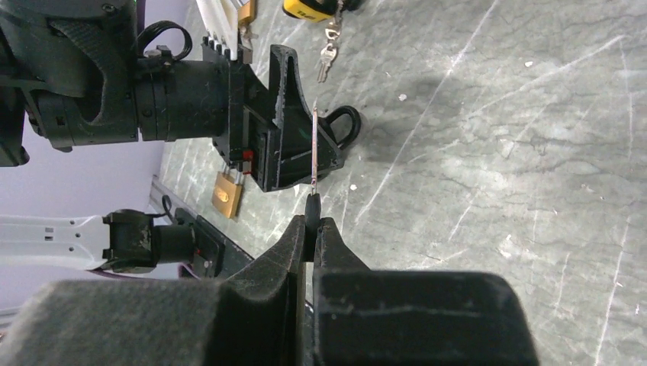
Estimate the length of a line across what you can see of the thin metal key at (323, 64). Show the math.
Real span ≈ 4.0 cm
Endpoints: (317, 78), (333, 43)
Apparent span = √((333 - 317)² + (78 - 43)²) = 38 px
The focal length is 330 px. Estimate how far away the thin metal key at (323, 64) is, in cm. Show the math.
Distance from the camera = focal length · real span / apparent span = 330 · 4.0 / 38 = 34.7 cm
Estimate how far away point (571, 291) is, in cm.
19.2
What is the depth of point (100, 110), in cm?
19.6
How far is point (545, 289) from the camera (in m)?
0.201
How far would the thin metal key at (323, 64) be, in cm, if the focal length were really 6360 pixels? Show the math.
Distance from the camera = focal length · real span / apparent span = 6360 · 4.0 / 38 = 669.5 cm
